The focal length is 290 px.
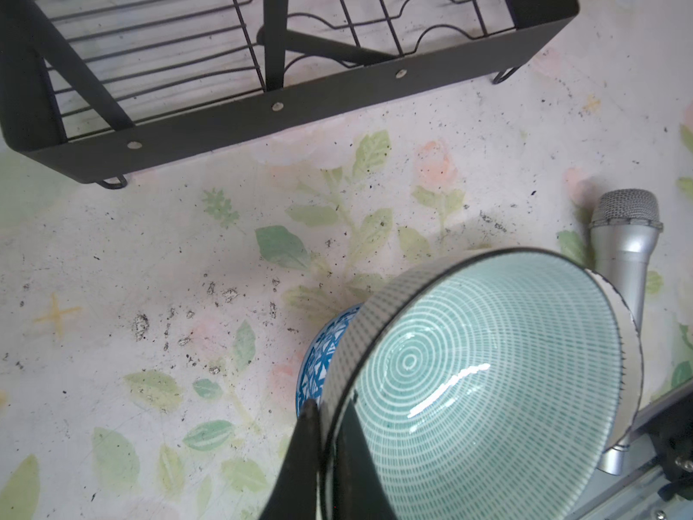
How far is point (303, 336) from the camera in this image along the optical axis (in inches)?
9.65

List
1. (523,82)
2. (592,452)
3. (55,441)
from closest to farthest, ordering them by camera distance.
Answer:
(592,452)
(55,441)
(523,82)

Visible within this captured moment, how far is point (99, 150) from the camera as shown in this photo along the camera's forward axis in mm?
170

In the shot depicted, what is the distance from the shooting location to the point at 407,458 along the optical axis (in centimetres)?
12.8

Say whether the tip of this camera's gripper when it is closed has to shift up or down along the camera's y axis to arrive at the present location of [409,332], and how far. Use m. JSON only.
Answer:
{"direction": "up", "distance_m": 0.020}

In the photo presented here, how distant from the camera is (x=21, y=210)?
0.21 metres

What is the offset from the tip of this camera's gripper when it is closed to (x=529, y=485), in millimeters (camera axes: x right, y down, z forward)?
(80, 36, 29)

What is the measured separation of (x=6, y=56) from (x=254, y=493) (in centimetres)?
32.9

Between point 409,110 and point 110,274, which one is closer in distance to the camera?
point 110,274

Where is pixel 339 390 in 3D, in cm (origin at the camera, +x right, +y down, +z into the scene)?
(-0.2, 3.1, 7.5)

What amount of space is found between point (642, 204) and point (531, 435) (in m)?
0.26

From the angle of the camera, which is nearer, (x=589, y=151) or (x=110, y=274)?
(x=110, y=274)

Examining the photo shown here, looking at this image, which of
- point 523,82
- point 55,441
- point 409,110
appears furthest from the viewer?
point 523,82

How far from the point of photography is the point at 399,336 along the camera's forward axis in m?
0.12

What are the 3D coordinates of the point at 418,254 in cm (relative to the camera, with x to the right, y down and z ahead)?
(6.4, -0.5, 27.2)

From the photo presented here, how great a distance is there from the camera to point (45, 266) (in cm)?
20.7

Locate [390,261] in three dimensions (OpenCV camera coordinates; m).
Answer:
(0.039, 0.000, 0.266)

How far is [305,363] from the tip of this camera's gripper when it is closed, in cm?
9.4

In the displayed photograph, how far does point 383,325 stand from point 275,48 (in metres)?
0.15

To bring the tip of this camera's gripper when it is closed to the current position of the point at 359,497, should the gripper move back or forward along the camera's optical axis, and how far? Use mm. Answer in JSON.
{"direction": "back", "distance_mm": 35}

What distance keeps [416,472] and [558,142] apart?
0.33m

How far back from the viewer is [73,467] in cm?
20.4

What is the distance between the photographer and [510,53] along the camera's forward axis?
0.815 ft

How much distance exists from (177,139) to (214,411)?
0.19 meters

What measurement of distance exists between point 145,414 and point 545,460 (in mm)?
252

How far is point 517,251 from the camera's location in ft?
0.30

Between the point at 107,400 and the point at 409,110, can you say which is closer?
the point at 107,400
